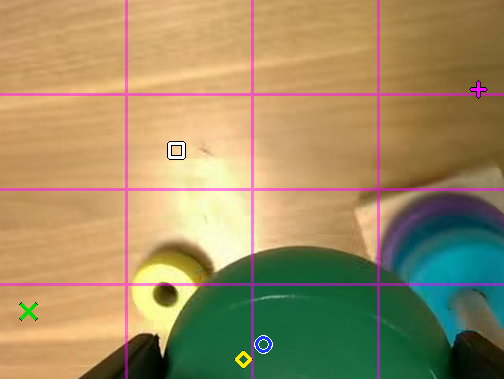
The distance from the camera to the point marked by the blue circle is 3 inches.
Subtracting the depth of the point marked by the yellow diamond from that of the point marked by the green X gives 11 inches.
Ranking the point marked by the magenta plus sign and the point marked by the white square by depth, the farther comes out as the point marked by the white square.
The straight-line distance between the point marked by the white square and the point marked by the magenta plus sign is 7 inches.
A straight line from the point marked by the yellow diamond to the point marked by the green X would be 12 inches long.
